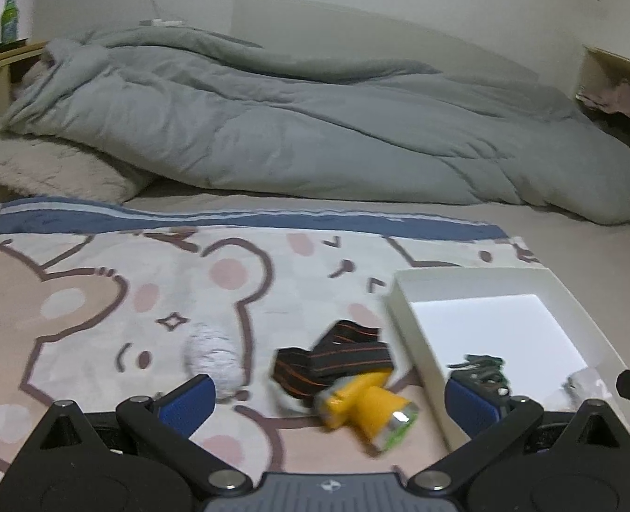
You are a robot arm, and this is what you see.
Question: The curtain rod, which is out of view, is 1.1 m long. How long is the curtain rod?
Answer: 1.1 m

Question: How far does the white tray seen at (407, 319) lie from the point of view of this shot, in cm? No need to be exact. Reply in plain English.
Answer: About 36 cm.

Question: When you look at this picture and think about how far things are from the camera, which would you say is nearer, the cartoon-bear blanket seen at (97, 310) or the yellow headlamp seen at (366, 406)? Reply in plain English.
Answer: The nearer one is the yellow headlamp.

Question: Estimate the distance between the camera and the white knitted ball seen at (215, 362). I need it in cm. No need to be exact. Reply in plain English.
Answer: Maybe 28 cm.

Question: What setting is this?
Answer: A bed in a bedroom

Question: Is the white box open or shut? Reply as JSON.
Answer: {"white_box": "open"}

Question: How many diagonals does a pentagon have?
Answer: A pentagon has five diagonals.

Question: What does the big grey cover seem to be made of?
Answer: Soft, padded fabric

